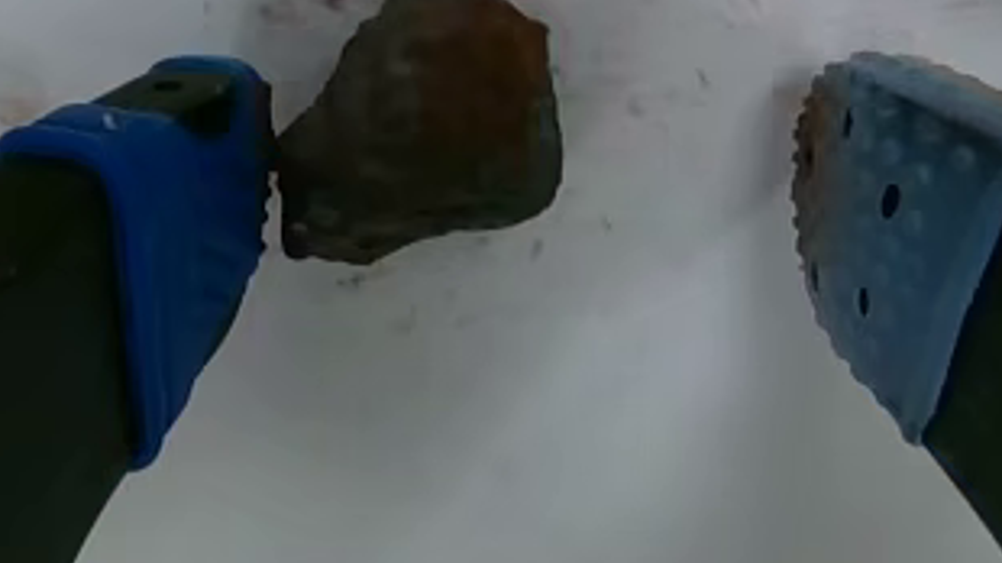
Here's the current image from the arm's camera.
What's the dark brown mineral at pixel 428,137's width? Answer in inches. About 0.9 inches.
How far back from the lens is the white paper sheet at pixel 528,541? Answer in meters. About 0.140 meters.
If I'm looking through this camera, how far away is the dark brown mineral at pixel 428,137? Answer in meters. About 0.110 meters.
